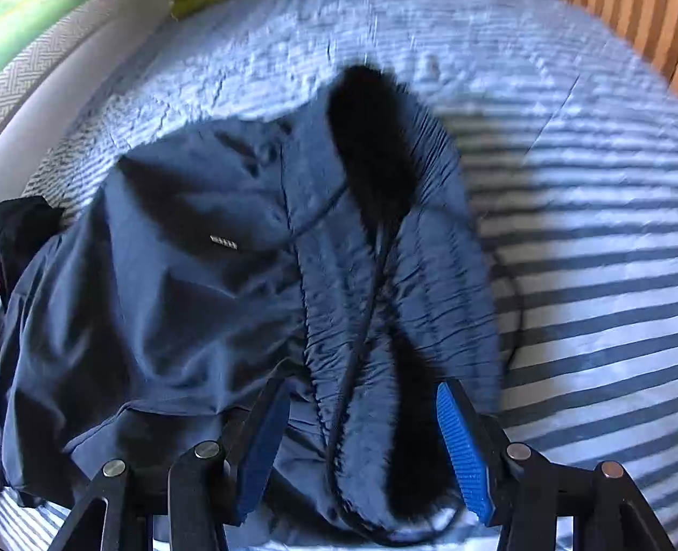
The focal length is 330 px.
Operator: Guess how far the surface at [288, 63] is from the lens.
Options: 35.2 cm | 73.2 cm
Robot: 35.2 cm
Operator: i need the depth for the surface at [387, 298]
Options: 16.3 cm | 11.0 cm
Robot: 16.3 cm
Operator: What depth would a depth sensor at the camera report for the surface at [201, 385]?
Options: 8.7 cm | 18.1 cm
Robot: 18.1 cm
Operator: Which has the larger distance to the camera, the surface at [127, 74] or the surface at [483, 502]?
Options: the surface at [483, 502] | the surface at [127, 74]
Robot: the surface at [127, 74]
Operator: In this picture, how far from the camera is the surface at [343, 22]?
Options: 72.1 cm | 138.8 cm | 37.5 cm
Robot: 37.5 cm
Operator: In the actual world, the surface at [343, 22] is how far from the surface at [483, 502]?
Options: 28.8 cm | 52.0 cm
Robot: 52.0 cm
